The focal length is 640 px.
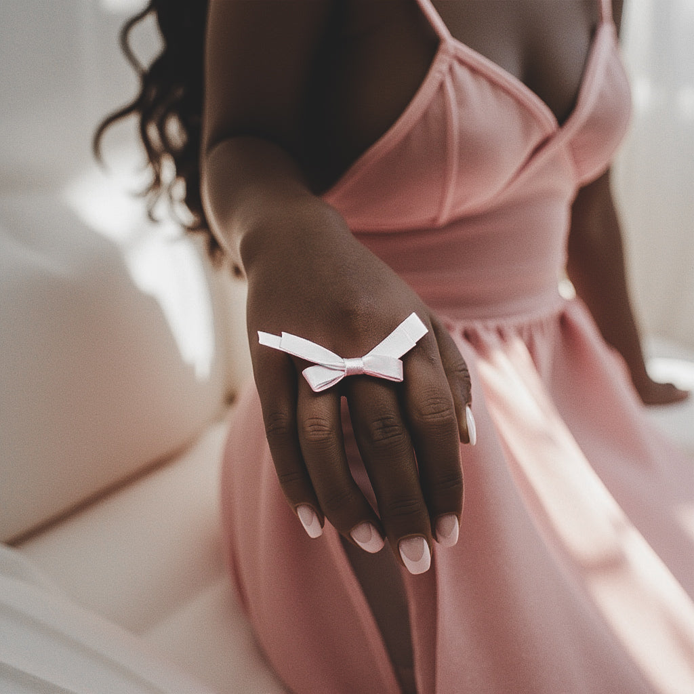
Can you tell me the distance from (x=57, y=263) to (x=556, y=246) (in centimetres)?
55

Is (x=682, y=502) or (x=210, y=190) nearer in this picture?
(x=210, y=190)

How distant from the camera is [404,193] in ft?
1.88

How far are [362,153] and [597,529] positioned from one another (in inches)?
15.3

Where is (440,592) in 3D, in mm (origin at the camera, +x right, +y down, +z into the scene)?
(68, 178, 462)

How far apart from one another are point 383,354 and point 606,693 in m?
0.32

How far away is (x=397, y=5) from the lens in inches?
21.4

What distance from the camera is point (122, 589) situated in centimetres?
68

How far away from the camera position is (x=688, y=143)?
1325 millimetres

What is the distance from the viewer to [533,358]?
0.68 metres

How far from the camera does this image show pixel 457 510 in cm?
36

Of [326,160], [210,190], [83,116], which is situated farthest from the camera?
[83,116]

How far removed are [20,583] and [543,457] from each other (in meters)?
0.46

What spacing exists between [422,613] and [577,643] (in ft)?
0.38

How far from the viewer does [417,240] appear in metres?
0.62

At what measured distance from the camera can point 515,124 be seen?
0.57m

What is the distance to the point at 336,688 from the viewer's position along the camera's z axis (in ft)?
1.71

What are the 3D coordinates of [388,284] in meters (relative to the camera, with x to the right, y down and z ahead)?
(0.03, -0.04, 0.39)

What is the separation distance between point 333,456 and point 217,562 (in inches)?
17.9

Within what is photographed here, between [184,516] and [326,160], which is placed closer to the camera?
[326,160]

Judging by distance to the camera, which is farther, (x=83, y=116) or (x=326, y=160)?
(x=83, y=116)

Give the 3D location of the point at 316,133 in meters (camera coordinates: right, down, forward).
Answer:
(-0.03, -0.21, 0.61)

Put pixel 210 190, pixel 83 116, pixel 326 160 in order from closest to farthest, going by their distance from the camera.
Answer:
pixel 210 190 → pixel 326 160 → pixel 83 116
